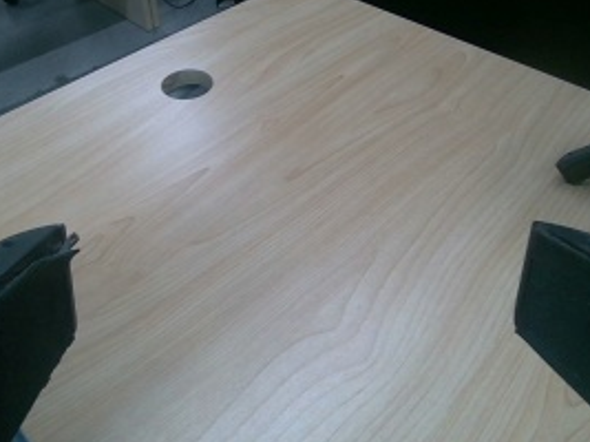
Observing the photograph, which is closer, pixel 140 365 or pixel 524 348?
pixel 140 365

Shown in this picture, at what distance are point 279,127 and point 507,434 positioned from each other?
27.3 cm

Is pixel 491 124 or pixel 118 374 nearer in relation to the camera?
pixel 118 374

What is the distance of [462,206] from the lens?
0.363 metres

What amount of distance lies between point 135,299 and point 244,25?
1.155 feet

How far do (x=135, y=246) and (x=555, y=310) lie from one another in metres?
0.281

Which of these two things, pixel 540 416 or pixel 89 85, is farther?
pixel 89 85

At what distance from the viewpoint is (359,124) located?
0.419m

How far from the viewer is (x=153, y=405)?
10.01 inches

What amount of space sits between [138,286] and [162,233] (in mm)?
45

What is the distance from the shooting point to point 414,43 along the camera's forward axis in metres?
0.510

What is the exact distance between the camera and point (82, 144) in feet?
1.266

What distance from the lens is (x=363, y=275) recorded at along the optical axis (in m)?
0.319

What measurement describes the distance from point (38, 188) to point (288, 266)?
0.203 m

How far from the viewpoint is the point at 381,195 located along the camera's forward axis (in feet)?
1.201

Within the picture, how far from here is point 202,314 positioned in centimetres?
29.1

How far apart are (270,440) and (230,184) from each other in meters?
0.187

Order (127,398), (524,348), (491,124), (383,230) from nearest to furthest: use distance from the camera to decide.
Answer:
(127,398), (524,348), (383,230), (491,124)

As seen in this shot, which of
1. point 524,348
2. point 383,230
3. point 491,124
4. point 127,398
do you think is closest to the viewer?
point 127,398

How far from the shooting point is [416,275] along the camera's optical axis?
0.321 meters

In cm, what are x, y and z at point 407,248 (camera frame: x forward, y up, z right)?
(33.5, -1.9, 7.5)

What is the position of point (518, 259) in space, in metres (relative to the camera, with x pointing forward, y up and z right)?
(0.336, -0.026, 0.147)

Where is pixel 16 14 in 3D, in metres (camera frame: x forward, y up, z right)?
(1.753, 0.811, -1.090)
